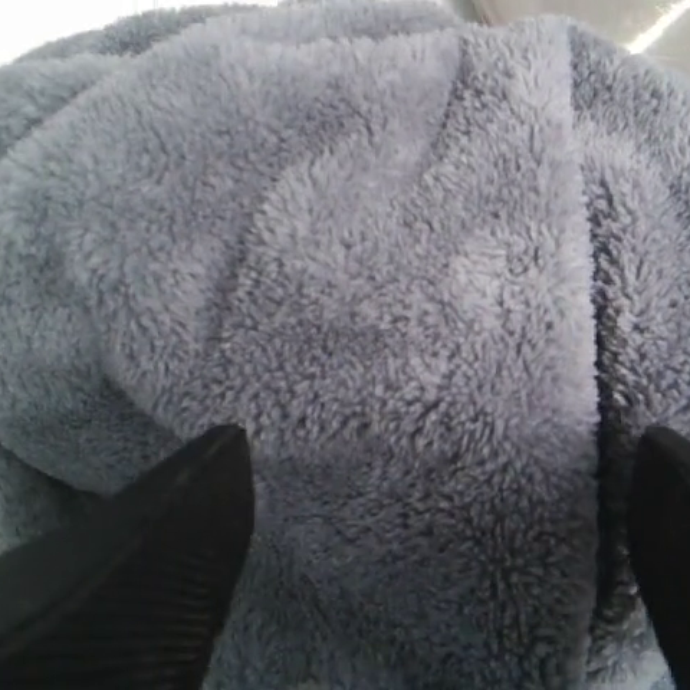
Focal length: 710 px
What is the full left/right, up/down, forward/back move of the jaws toward the towel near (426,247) (centimetres)? Return JSON. Count right and down and forward as positive. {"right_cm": 0, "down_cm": -4, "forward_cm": 3}
